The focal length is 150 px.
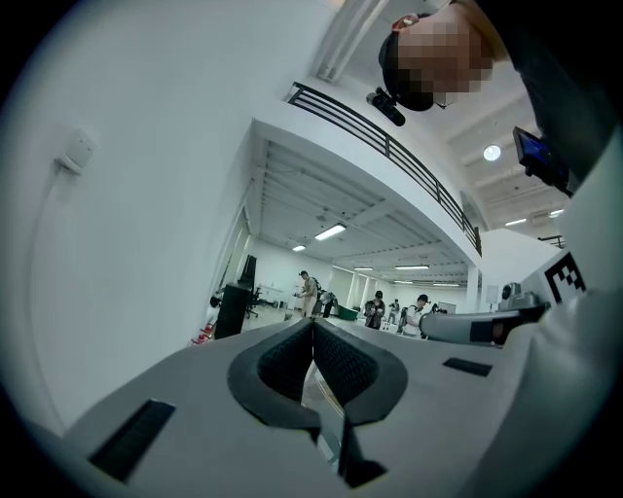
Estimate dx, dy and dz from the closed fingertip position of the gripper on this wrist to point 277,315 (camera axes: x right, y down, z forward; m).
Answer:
(-1.130, 2.315, 4.681)

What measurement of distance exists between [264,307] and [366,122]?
6171mm

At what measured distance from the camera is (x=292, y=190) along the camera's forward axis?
249.6 centimetres

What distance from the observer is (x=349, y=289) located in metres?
6.095

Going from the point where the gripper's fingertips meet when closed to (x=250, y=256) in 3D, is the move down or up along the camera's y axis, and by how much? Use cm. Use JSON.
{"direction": "down", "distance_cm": 25.9}

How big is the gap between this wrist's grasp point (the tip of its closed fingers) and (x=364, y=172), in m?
1.642

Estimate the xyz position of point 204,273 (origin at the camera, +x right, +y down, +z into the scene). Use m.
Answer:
(-1.187, 0.293, 1.439)

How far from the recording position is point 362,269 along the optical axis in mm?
6141

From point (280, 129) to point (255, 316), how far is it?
448.1cm

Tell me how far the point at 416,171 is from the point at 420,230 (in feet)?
3.715

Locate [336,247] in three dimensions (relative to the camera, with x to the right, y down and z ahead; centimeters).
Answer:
(92.1, -1.6, 509.2)

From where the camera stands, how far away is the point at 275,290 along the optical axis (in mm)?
5761

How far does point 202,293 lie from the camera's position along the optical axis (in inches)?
58.92

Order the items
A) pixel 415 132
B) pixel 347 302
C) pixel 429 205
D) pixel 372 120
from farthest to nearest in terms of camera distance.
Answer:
pixel 347 302 > pixel 415 132 > pixel 372 120 > pixel 429 205

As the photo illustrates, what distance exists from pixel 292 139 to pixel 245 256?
482.4 centimetres

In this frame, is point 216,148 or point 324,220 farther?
point 324,220

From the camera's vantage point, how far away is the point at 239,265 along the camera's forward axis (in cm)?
514.9

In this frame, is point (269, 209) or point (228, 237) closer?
point (228, 237)

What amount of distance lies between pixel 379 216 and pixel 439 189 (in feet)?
5.504

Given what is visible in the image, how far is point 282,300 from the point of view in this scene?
580.4 cm

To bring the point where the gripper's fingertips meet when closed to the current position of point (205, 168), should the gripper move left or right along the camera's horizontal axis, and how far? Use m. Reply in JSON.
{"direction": "left", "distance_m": 0.687}

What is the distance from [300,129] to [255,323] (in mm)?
4100

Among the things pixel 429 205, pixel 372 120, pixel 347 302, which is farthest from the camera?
pixel 347 302

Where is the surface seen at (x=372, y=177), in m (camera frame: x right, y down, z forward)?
(0.674, -0.766, 1.429)

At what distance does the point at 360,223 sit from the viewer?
2.691m

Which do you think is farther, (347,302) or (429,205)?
(347,302)

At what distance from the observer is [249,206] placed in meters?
3.024
